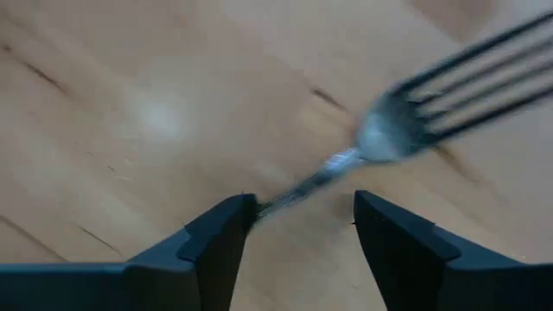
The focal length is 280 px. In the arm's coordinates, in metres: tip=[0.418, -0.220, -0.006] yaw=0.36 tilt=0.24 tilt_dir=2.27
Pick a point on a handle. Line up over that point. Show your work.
Handle: pixel (289, 192)
Going straight down, the gripper lands at: (303, 203)
Gap right in the picture ~ -0.005 m
Gap up in the picture ~ 0.005 m
Picture right, in the arm's axes = (cos(yaw), sin(yaw)) = (cos(0.36), sin(0.36)) = (0.936, 0.352)
Picture up, in the arm's axes = (-sin(yaw), cos(yaw)) = (-0.352, 0.936)
Move = gap right * picture right + gap up * picture up = -0.005 * (0.936, 0.352) + 0.005 * (-0.352, 0.936) = (-0.006, 0.003) m
Goal = tip + move = (0.418, -0.220) + (-0.006, 0.003) = (0.412, -0.217) m
Length of the move = sqrt((-0.006)**2 + 0.003**2) = 0.007 m
Lined up to begin with (within 0.02 m)? 0.007 < 0.02, so yes
